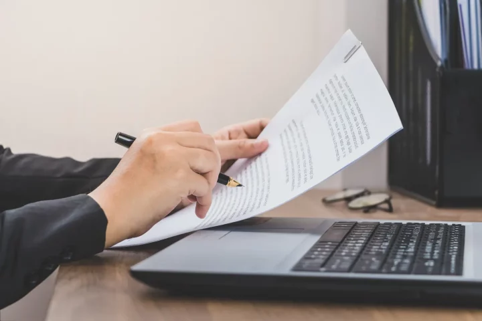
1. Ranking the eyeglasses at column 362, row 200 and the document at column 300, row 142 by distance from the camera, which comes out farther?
The eyeglasses.
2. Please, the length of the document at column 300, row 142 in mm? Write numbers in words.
Two hundred seventy-one millimetres.
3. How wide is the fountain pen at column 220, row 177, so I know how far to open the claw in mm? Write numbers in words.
Eleven millimetres.
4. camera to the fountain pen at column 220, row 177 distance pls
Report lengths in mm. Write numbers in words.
Eight hundred seven millimetres.
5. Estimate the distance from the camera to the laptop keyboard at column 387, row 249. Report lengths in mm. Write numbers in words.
Six hundred forty-nine millimetres.
